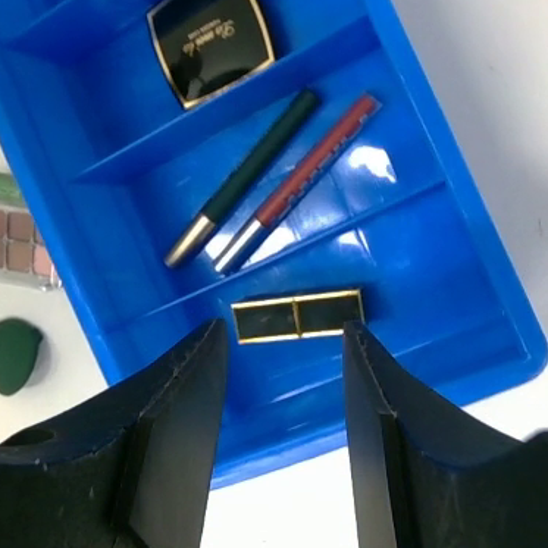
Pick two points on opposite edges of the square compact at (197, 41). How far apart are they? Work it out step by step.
Real span ≈ 6.3 cm
Endpoints: (160, 62), (258, 9)
Apparent span = sqrt((258 - 160)^2 + (62 - 9)^2) = 111 px
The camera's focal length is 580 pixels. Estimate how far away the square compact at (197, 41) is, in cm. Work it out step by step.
Depth = focal length * real span / apparent span = 580 * 6.3 / 111 = 32.9 cm
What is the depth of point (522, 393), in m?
0.318
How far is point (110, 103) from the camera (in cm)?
35.5
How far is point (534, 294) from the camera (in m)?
0.311
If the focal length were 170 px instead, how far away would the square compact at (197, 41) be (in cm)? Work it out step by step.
Depth = focal length * real span / apparent span = 170 * 6.3 / 111 = 9.6 cm
